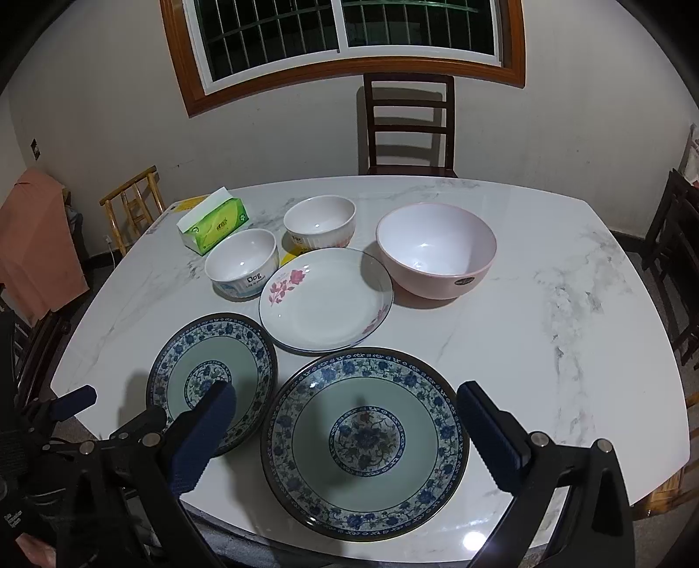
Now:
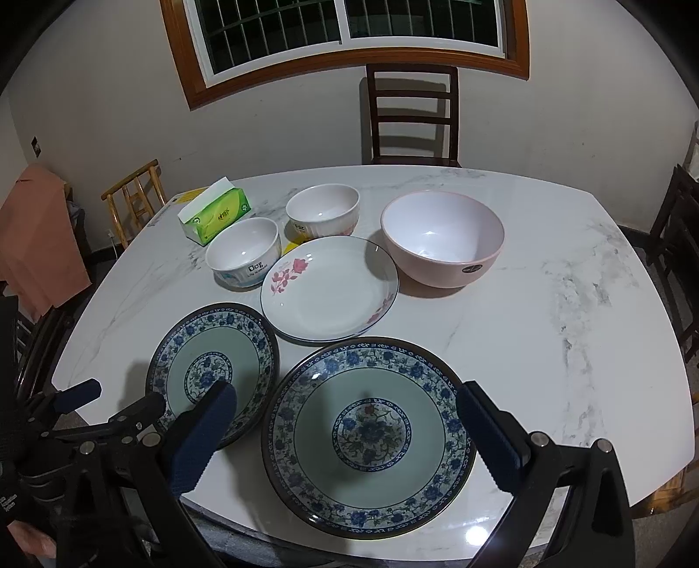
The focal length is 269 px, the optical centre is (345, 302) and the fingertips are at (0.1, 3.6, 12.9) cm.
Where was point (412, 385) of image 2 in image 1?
[406, 393]
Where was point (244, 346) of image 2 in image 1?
[243, 355]
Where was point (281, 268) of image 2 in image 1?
[278, 279]
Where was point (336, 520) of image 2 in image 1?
[333, 523]
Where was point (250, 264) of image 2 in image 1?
[249, 275]
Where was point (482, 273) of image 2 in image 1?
[474, 284]
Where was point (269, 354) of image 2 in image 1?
[267, 364]
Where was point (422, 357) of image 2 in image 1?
[415, 367]
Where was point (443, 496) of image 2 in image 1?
[436, 499]
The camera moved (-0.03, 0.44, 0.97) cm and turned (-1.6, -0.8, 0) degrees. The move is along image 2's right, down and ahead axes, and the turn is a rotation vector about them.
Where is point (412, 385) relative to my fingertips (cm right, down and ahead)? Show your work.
Match in image 1: (406, 393)
Lens distortion: small
With the camera's turn undone = (406, 393) rotated by (1.6, 0.8, 0) degrees = (409, 385)
Shift in x = 409 - 412 = -3 px, too small to triangulate
Estimated depth: about 24.7 cm
Right of the camera: about 6.5 cm
Down from the camera: about 8.0 cm
From the fingertips = (right, down, depth) - fingertips = (6.5, 8.0, 24.7) - (0.1, 3.6, 12.9) = (6.4, 4.4, 11.8) cm
Between the fingers? no
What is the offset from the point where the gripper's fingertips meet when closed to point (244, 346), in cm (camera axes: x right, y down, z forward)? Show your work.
Match in image 1: (243, 355)
Lens distortion: small
With the camera's turn undone = (243, 355) rotated by (1.6, 0.8, 0) degrees = (248, 347)
Shift in x = 248 - 244 = 4 px, too small to triangulate
Estimated depth: about 30.4 cm
Right of the camera: about -12.1 cm
Down from the camera: about 5.3 cm
From the fingertips = (right, down, depth) - fingertips = (-12.1, 5.3, 30.4) - (0.1, 3.6, 12.9) = (-12.2, 1.7, 17.5) cm
Between the fingers? no
